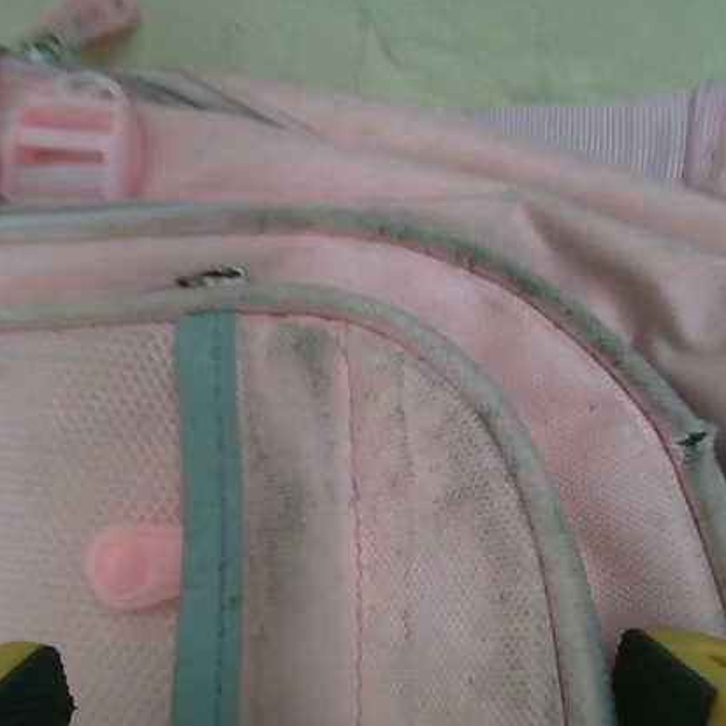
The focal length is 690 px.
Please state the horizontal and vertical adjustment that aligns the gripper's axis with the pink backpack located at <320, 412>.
0.1 inches to the left, 1.1 inches up.
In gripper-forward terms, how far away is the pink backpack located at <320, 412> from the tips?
0.9 inches.
